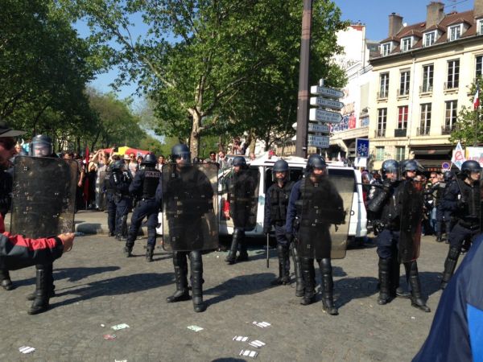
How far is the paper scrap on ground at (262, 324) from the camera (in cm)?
462.9
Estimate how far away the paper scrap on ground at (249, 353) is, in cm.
387.3
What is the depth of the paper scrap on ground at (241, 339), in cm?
419.5
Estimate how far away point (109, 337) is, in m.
4.16
